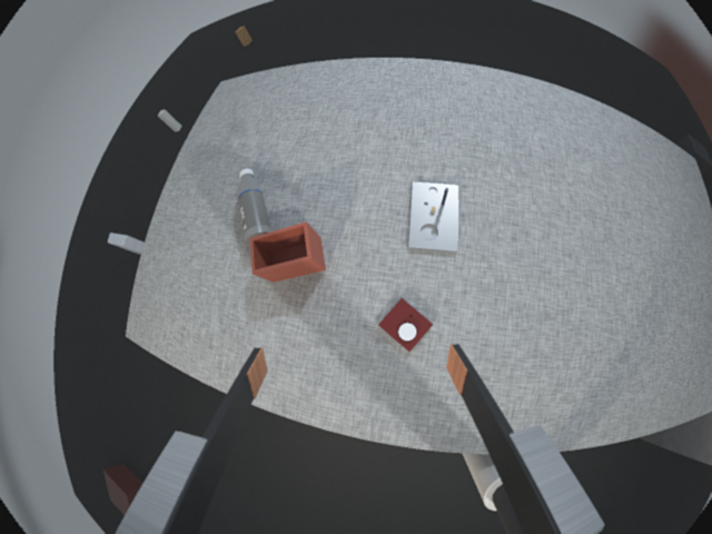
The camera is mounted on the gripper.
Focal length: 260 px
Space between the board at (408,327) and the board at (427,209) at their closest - 0.085 metres
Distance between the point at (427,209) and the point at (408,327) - 0.204 metres
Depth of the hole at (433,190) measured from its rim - 0.004 metres
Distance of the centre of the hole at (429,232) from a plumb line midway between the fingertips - 0.190 metres
